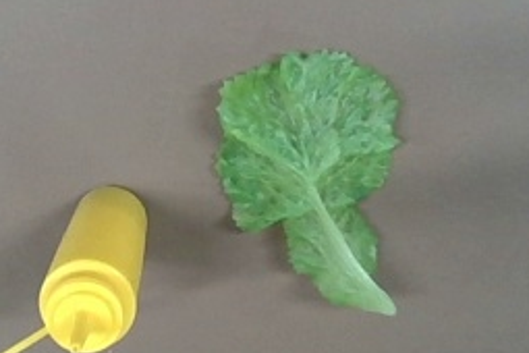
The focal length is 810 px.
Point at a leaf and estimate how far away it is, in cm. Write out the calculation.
Location: (308, 119)
Opposite edges: (304, 273), (309, 53)
Size in the image = √((309 - 304)² + (273 - 53)²) = 220 px
Real size ≈ 13.8 cm
Distance from the camera = focal length × real size / size in the image = 810 × 13.8 / 220 = 50.8 cm
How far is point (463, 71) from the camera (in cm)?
49.4
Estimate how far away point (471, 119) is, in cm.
50.1
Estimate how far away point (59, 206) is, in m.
0.53
